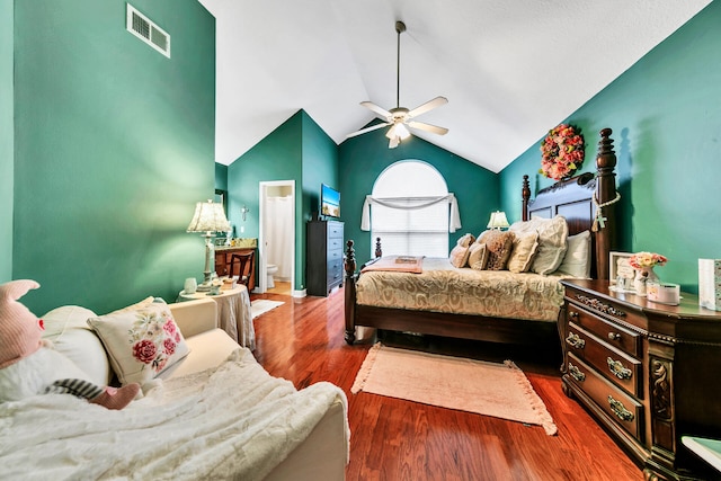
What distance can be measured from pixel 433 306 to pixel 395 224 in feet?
11.8

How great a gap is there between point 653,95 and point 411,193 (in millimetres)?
4076

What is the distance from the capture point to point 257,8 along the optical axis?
2666mm

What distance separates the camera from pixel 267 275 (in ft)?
16.5

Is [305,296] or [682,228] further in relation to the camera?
[305,296]

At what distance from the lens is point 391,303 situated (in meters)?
2.42

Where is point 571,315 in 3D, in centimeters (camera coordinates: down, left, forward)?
(51, -143, 171)

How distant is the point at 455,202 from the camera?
5367 millimetres

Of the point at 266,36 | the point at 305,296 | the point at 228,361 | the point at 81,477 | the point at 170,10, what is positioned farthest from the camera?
the point at 305,296

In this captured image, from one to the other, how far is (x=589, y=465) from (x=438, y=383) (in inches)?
33.2

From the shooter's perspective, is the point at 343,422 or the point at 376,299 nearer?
the point at 343,422

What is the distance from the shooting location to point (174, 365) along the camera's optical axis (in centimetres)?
135

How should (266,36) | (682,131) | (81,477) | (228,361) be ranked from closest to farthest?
(81,477) < (228,361) < (682,131) < (266,36)

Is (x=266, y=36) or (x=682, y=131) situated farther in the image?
(x=266, y=36)

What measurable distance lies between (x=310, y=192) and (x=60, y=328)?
149 inches

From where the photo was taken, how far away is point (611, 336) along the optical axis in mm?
1365

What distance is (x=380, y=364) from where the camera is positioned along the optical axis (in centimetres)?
213

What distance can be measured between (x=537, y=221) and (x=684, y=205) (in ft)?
3.66

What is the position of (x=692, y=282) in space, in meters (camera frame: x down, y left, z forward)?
(0.24, -1.91, 1.45)

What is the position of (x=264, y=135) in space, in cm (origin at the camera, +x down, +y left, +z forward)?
(-188, 172, 451)

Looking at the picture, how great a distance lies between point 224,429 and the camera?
70 centimetres

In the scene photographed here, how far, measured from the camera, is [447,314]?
2287 mm

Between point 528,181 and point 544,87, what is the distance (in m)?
1.60
